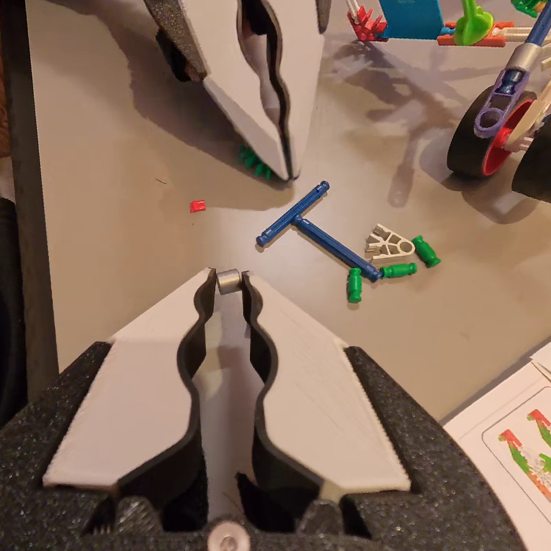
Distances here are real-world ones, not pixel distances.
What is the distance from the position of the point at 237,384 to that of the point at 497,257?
0.506ft

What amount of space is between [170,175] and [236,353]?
11.6 cm

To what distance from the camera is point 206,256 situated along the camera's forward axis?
0.636 ft

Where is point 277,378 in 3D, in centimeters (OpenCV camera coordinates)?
(-0.1, 2.5, 8.3)

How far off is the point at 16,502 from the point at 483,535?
7.5 centimetres

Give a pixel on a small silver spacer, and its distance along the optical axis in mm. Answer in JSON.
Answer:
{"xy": [228, 282], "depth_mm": 145}

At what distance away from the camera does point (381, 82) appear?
10.67 inches

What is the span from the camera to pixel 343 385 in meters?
0.083

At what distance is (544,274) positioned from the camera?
0.689ft

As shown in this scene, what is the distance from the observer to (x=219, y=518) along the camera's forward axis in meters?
0.135

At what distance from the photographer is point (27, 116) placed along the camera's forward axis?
242mm

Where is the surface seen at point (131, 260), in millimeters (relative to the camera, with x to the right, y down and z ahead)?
(-79, -7, 188)

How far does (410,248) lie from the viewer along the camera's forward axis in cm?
20.4

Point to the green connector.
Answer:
(252, 163)

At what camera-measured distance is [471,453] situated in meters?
0.157
